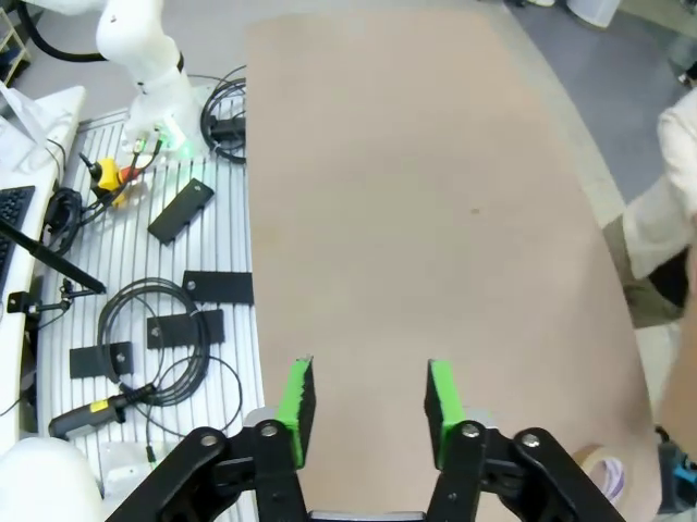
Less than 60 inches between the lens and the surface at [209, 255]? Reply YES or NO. YES
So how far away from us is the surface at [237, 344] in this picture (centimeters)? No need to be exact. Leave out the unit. 66
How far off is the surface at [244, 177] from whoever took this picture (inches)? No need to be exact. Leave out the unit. 31
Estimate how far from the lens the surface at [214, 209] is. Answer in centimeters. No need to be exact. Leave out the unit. 76
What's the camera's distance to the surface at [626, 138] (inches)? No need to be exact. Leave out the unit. 74
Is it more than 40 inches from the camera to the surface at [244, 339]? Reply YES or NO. NO
